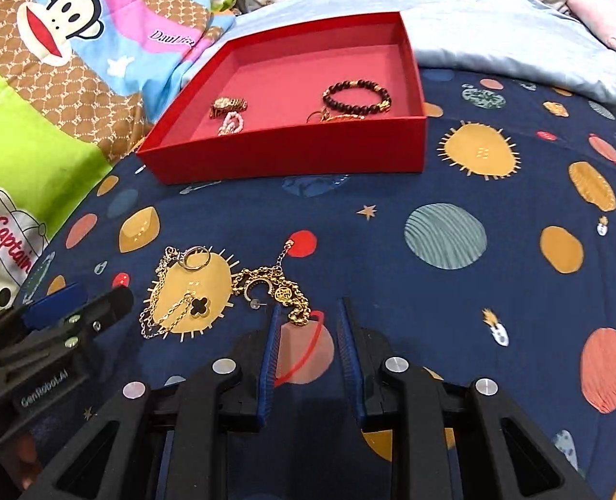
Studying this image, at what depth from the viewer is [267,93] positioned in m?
0.306

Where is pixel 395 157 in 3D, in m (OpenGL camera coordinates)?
(0.058, 0.061, -0.187)

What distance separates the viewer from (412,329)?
0.444 feet

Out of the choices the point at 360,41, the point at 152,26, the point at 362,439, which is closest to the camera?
the point at 362,439

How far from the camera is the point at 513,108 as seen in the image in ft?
0.767

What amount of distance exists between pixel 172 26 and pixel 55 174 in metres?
0.451

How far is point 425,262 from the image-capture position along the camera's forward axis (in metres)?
0.155

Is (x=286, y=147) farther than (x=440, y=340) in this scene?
Yes

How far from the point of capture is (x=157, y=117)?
0.404 metres

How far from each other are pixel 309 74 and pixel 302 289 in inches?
10.54

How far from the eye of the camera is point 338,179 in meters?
0.205

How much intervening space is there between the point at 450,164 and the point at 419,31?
313mm

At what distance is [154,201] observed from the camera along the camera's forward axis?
0.819ft

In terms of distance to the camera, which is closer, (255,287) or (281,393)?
(281,393)

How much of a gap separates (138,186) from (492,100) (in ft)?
1.299

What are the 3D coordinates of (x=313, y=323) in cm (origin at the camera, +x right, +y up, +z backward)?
(0.3, -3.8, -15.0)

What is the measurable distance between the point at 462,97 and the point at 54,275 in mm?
465

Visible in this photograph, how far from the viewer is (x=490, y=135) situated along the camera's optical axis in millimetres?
208

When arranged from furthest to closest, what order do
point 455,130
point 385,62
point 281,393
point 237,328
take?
point 385,62 > point 455,130 > point 237,328 > point 281,393

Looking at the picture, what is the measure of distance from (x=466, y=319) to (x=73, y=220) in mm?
401

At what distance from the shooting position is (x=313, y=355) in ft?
0.457

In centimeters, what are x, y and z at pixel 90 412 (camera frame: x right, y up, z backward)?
(-14.0, -10.7, -13.3)

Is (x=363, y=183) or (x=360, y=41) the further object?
(x=360, y=41)
